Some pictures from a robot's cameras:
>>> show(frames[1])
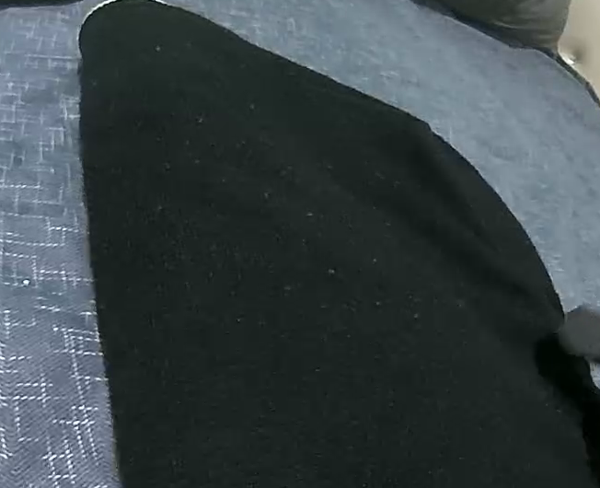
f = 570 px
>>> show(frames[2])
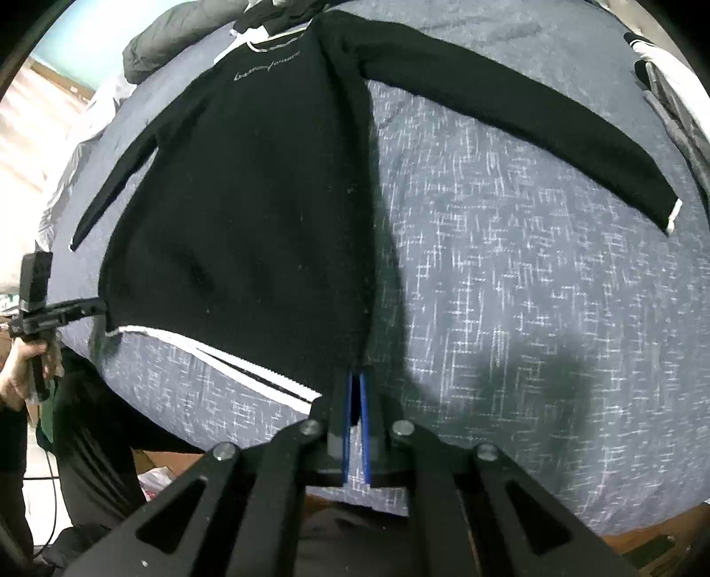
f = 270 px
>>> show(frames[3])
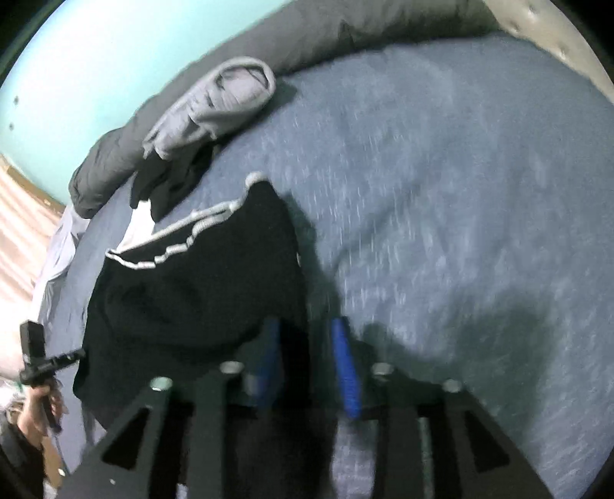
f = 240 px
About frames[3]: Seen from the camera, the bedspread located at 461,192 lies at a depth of sixteen centimetres.
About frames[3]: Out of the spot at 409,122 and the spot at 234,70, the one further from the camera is the spot at 234,70.
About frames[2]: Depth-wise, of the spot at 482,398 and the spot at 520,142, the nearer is the spot at 482,398.
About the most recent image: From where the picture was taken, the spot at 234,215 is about twenty-two centimetres away.
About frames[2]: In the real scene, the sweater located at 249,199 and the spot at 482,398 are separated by twenty-five centimetres, point to point.
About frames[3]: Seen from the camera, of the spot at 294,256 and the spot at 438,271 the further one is the spot at 294,256.
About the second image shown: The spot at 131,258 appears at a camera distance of twenty-six centimetres.
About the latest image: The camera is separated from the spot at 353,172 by twenty-two centimetres.
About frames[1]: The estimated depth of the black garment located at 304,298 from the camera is nineteen centimetres.
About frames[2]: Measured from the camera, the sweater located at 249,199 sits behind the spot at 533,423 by ten centimetres.
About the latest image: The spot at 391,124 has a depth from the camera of twenty-three centimetres.
